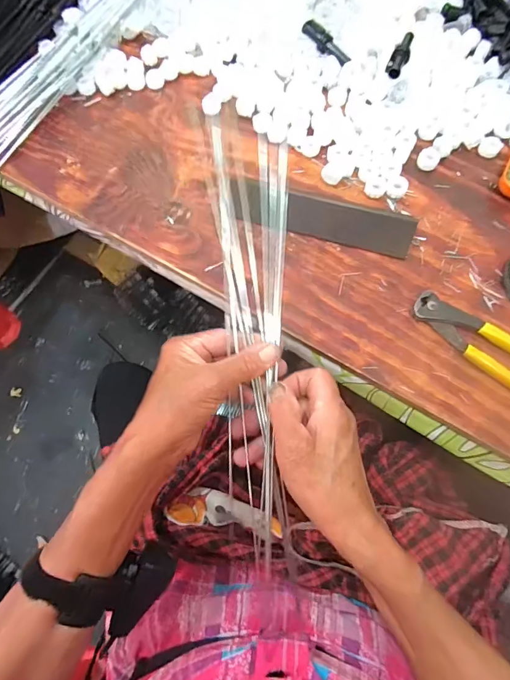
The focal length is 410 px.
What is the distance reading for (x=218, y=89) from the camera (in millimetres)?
498

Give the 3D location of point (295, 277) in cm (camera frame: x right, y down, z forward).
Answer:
(4.1, -6.3, 41.2)

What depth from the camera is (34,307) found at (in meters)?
1.248

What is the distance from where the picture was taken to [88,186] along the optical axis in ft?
1.530

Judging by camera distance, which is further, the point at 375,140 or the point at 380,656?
the point at 375,140

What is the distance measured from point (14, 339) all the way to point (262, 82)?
106.2 centimetres

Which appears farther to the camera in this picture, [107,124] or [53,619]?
[107,124]

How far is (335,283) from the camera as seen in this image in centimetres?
41.2

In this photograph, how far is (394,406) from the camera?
0.396 meters

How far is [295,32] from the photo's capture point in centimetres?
49.4

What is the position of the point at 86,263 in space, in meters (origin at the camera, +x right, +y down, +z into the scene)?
(-0.526, -0.239, 1.278)

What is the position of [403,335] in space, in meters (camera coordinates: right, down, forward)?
(0.142, -0.004, 0.391)

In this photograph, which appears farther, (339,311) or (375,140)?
(375,140)

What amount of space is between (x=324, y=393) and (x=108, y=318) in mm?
1028

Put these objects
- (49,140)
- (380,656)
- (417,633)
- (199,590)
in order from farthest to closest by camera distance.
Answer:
(49,140)
(199,590)
(380,656)
(417,633)

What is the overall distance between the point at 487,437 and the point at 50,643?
1.219 feet

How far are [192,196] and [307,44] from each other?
0.776 feet

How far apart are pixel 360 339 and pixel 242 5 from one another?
0.451m

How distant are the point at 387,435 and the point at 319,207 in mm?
289

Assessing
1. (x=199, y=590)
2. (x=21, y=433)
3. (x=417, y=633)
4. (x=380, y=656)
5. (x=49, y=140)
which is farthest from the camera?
(x=21, y=433)

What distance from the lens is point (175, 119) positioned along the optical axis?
0.495 meters

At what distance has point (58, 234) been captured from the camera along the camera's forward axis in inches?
52.24

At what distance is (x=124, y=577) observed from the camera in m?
0.317
